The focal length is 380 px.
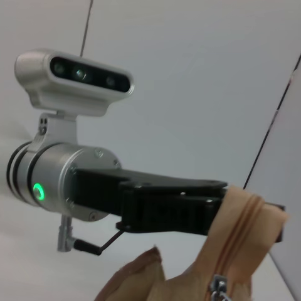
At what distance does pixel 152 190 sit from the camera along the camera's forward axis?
20.5cm

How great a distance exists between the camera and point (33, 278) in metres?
0.497

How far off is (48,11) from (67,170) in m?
0.478

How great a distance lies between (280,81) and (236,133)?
13.3cm

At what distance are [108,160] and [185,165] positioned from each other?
53.0cm

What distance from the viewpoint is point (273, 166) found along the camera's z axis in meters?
0.771

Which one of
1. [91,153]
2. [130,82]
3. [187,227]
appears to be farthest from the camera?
[130,82]

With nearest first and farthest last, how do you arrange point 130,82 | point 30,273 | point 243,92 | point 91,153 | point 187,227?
point 187,227 → point 91,153 → point 130,82 → point 30,273 → point 243,92

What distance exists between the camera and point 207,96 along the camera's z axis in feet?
2.451

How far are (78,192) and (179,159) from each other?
1.815 feet

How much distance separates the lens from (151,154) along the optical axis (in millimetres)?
797

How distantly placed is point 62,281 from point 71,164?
28.8cm

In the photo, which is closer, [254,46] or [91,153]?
[91,153]

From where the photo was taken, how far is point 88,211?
275mm

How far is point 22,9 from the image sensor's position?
2.160 ft

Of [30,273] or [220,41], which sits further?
[220,41]

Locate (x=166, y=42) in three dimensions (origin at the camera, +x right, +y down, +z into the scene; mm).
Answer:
(31, -198, 696)

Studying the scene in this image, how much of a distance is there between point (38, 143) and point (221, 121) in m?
0.522

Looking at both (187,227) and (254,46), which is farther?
(254,46)

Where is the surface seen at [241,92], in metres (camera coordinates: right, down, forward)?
(0.180, -0.115, 0.748)

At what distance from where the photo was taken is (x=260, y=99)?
0.758m

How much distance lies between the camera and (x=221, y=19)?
68.4cm

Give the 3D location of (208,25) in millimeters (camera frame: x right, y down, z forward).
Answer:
(105, -227, 688)
